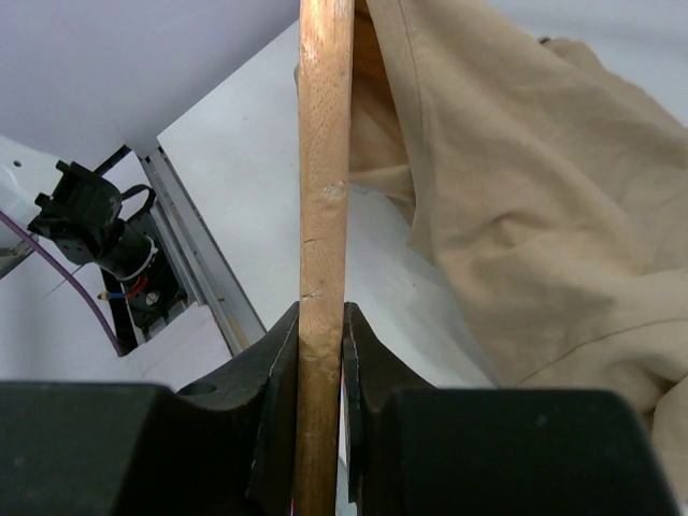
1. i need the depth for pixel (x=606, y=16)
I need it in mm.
The depth is 442 mm.
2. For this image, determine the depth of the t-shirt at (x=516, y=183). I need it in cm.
Looks like 25.7 cm.
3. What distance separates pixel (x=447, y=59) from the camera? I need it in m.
It's about 0.246 m away.
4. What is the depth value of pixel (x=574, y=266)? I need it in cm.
Depth: 23.6 cm.
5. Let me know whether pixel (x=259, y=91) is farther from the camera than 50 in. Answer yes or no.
no
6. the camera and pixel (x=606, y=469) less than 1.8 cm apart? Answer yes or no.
no
